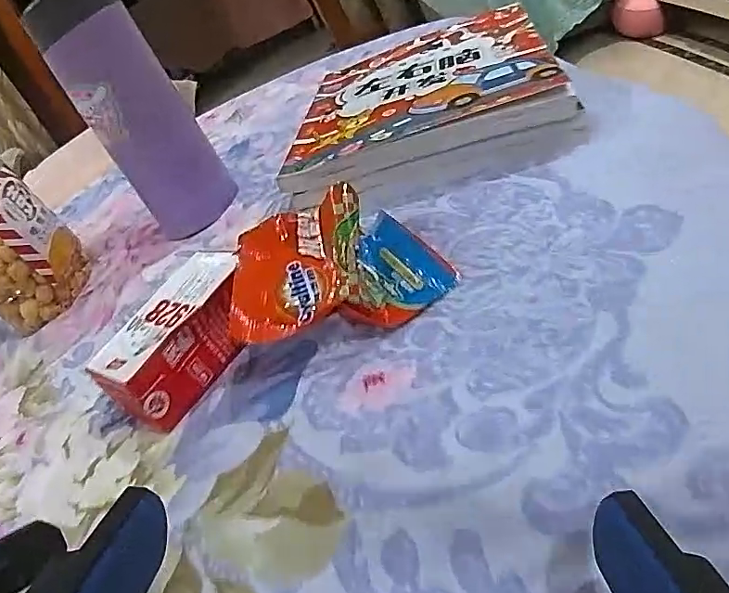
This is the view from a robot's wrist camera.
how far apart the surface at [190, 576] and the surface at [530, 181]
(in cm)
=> roughly 20.8 centimeters
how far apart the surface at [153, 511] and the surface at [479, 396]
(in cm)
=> roughly 9.8 centimeters
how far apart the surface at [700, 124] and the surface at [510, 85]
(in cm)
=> roughly 9.5 centimeters
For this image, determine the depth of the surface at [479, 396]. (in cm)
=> roughly 16.5 centimeters
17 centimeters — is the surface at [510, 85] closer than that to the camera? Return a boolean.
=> false
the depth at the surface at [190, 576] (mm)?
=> roughly 157 millimeters
